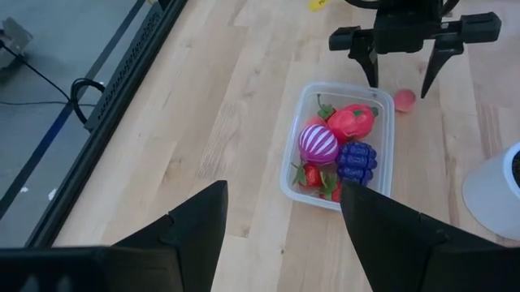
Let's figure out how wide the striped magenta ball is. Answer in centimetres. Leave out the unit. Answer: 5.0
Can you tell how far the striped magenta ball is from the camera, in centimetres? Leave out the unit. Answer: 32.2
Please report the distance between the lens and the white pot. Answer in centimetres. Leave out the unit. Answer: 27.3
